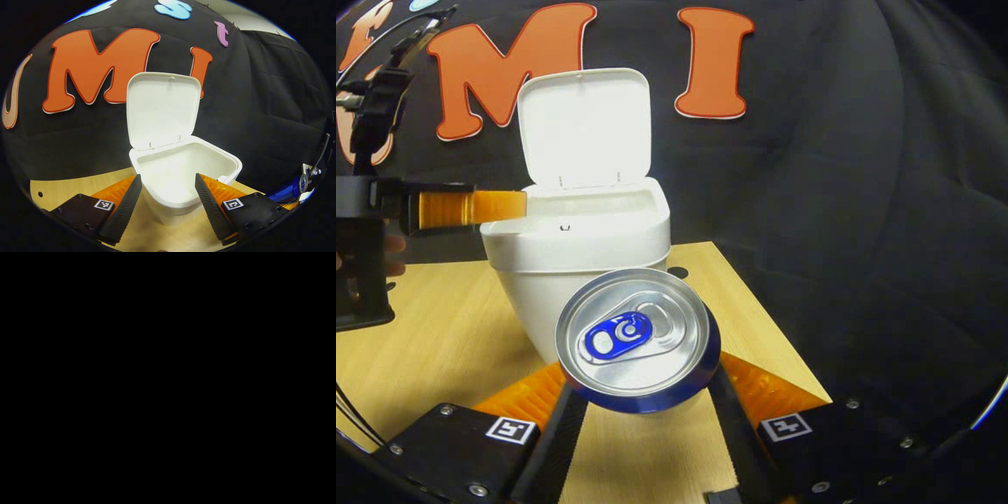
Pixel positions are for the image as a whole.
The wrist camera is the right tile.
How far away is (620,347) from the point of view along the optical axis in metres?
0.096

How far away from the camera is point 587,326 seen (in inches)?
3.98

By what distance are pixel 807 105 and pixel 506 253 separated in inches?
26.50

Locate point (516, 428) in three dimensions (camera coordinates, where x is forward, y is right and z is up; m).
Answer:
(0.060, -0.047, -0.066)

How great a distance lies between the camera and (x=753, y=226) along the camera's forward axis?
737mm

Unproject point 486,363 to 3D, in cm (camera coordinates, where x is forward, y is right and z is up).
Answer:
(32.1, -27.6, -20.0)

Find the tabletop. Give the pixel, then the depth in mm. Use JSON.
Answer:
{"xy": [434, 343], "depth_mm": 323}

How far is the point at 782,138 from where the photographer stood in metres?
0.563

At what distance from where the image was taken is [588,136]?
1.108 feet

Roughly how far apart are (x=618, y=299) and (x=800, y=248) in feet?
2.167

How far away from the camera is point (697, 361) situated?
9.4 centimetres

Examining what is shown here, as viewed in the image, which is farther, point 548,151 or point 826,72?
point 826,72

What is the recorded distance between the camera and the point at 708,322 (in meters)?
0.101

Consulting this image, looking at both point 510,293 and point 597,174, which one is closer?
point 510,293

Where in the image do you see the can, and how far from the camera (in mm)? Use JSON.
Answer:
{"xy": [636, 340], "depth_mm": 97}

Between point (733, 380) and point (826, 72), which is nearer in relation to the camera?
point (733, 380)

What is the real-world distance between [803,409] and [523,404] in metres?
0.108

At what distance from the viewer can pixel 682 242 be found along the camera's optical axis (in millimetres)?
731

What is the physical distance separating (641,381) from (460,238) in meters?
0.706

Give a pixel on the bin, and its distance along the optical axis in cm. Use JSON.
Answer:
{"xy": [582, 252], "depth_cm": 21.6}
